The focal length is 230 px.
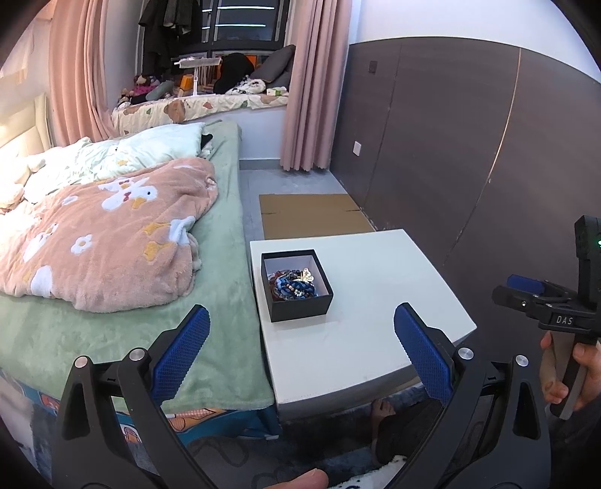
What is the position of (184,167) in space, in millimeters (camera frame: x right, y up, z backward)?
(-369, 234, -640)

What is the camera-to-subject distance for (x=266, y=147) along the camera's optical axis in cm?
186.0

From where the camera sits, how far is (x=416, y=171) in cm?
101.3

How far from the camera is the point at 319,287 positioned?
1.424 feet

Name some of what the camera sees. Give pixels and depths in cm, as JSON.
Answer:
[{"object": "dark panelled wall", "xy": [470, 151], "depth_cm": 68.0}, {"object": "small black box", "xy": [297, 286], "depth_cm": 41.5}, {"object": "pink blanket", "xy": [105, 233], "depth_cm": 38.6}, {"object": "bed", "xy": [113, 263], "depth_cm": 33.4}, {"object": "white table", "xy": [376, 301], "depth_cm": 45.1}]

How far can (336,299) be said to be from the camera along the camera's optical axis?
44.7 cm

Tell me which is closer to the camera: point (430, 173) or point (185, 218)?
point (185, 218)

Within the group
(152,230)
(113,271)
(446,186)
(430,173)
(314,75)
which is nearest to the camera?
(113,271)

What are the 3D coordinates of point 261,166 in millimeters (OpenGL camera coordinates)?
(-344, 657, -1949)

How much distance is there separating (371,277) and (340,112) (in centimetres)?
170.6

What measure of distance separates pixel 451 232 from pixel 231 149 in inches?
43.70

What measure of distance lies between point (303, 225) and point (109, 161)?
113.3cm

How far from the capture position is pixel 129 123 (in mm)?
1333

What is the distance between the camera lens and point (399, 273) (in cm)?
51.7

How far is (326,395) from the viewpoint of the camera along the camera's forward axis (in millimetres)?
308

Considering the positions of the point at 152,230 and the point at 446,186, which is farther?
the point at 446,186

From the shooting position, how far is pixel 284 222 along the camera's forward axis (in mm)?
1399

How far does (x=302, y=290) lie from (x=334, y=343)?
112 mm
